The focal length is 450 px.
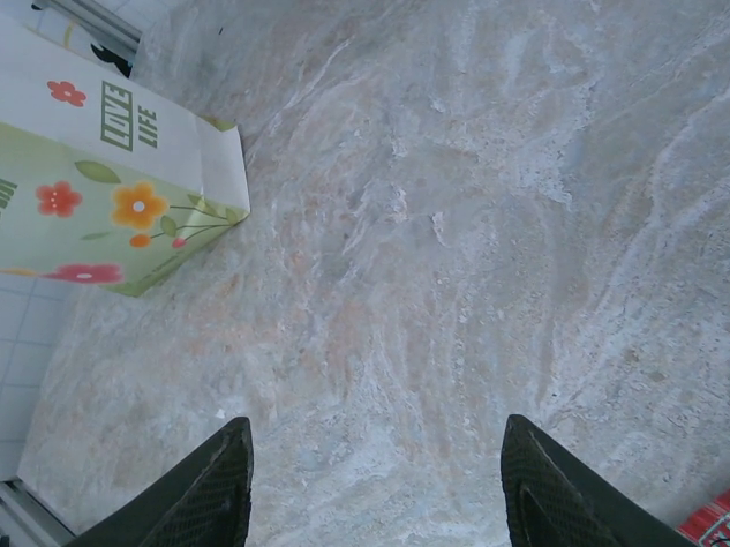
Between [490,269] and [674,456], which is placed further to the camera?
[490,269]

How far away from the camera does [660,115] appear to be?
23.2cm

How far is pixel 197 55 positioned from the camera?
23.48 inches

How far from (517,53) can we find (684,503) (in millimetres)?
267

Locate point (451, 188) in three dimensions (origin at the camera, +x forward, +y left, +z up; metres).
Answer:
(0.299, -0.057, 0.056)

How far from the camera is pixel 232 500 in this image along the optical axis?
8.1cm

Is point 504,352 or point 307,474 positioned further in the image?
point 307,474

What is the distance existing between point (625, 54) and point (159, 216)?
0.357 meters

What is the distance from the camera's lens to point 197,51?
0.600 m

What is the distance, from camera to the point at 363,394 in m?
0.302

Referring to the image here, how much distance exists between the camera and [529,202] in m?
0.264

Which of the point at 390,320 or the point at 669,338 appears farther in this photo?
the point at 390,320

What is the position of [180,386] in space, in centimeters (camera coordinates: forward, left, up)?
(43.2, 17.7, -10.8)

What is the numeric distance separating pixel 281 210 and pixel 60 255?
18.3cm

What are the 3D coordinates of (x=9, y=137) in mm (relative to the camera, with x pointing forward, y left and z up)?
(297, 234, 89)

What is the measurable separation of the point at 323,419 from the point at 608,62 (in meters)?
0.287

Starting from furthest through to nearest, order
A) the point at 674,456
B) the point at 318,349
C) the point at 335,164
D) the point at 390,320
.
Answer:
the point at 335,164 → the point at 318,349 → the point at 390,320 → the point at 674,456

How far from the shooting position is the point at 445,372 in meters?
0.270

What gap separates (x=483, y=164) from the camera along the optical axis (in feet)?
0.948

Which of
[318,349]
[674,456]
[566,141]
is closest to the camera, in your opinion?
[674,456]

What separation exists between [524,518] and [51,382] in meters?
0.722

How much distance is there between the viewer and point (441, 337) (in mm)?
277

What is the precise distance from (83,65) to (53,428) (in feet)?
1.537
